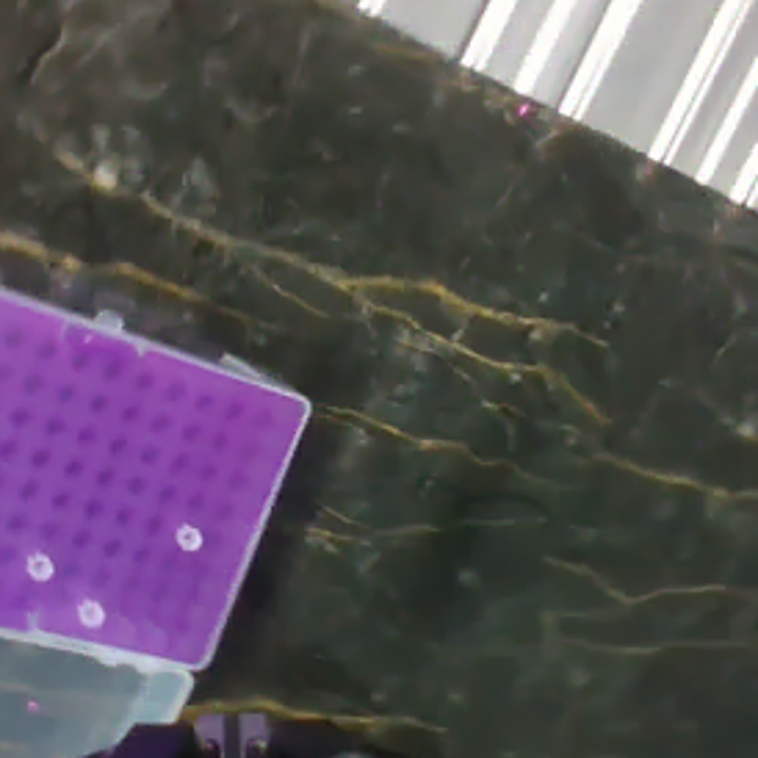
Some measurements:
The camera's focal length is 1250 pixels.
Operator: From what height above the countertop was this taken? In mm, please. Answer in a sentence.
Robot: It's 331 mm up.
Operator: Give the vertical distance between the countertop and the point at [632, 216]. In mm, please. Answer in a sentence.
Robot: It's 0 mm up.
